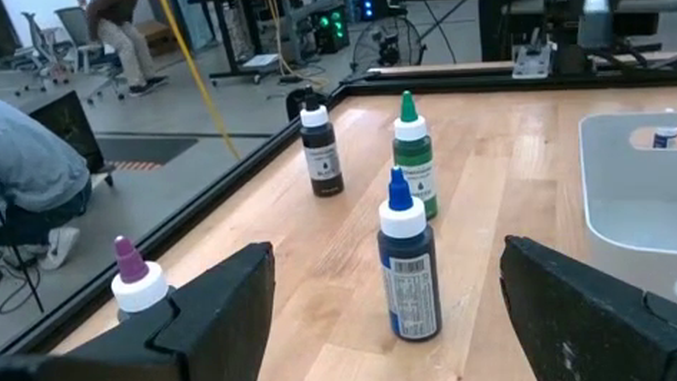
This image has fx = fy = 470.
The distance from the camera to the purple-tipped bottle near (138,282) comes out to 0.26 meters.
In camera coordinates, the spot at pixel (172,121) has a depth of 3.68 meters.
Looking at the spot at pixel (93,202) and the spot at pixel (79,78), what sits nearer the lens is the spot at pixel (93,202).
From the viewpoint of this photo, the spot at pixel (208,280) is 0.08 meters away.
